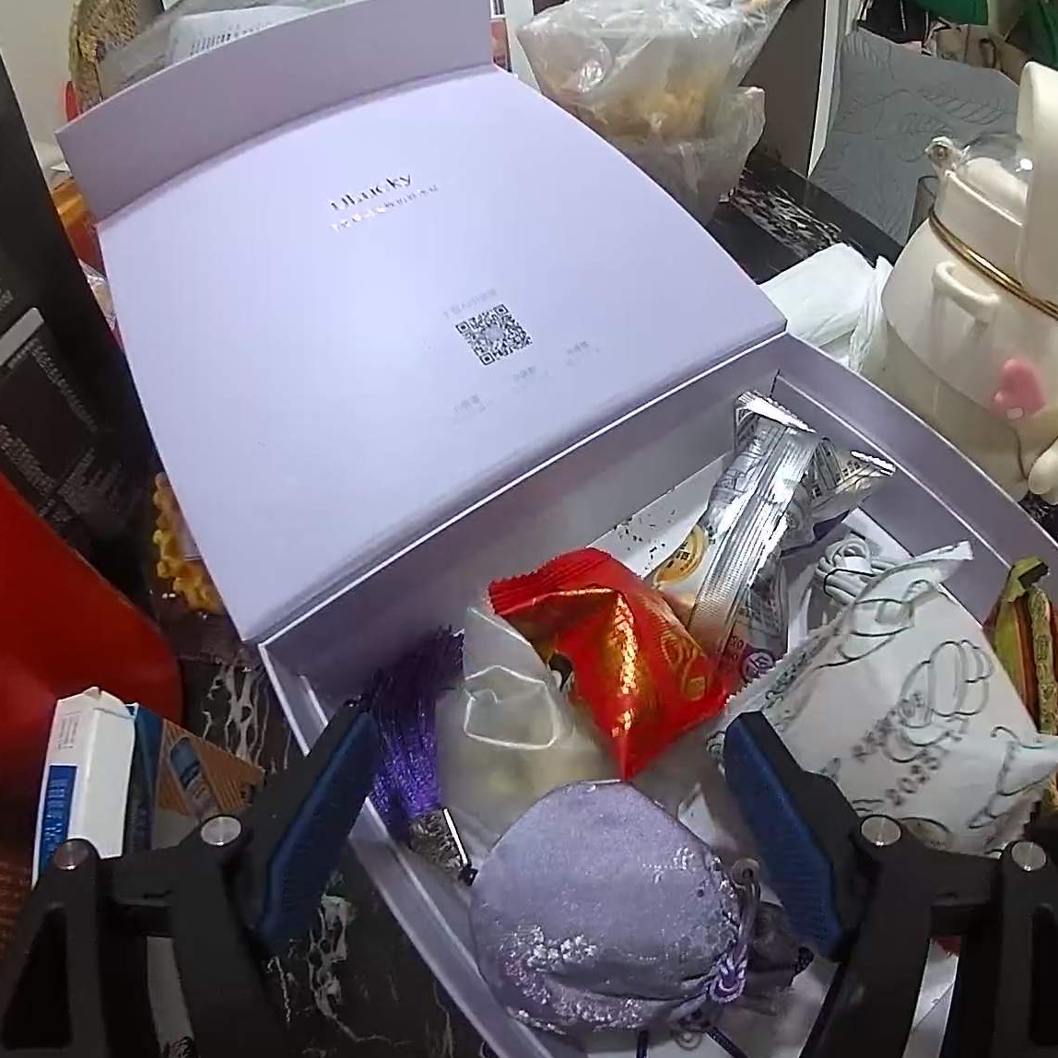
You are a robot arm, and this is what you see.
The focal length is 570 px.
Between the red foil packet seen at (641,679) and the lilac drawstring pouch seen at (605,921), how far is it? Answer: ~5.7 centimetres
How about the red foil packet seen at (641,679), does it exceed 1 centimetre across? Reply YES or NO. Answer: YES
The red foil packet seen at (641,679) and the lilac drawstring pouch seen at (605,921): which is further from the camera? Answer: The red foil packet.
